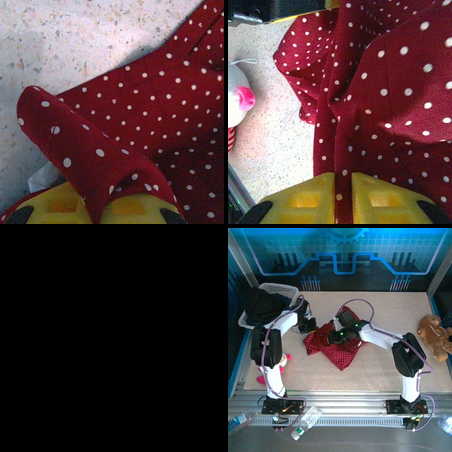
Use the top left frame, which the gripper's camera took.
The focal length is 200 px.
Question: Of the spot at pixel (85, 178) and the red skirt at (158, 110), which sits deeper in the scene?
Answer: red skirt at (158, 110)

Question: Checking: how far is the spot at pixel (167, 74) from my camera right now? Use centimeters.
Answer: 14.4

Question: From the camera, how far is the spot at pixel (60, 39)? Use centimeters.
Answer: 11.8

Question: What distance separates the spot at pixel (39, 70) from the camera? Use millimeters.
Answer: 117

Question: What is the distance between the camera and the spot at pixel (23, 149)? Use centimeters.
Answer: 12.4

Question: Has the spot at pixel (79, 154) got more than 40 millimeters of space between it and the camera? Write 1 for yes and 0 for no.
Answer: 1

